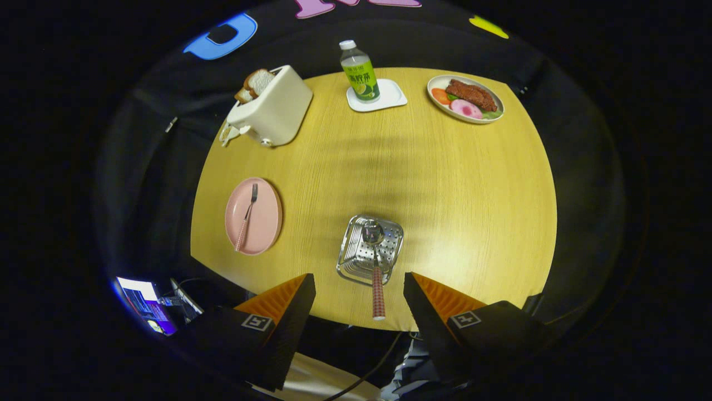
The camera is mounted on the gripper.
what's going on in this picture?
a two-jawed gripper is over a light wooden table set with a toaster, a drink bottle, a plate of food, a pink plate with a fork, and a metal basket with a utensil in it.
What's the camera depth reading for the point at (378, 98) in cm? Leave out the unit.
37.0
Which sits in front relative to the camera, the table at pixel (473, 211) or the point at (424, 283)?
point at (424, 283)
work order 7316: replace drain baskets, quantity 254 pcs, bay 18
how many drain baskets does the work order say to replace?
254 pcs
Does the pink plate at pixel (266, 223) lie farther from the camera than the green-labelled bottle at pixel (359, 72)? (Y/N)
Y
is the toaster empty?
no, there's bread sticking out of it.
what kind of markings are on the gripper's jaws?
they have small square black-and-white markers on them.
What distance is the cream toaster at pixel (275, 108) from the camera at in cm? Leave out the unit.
31.0
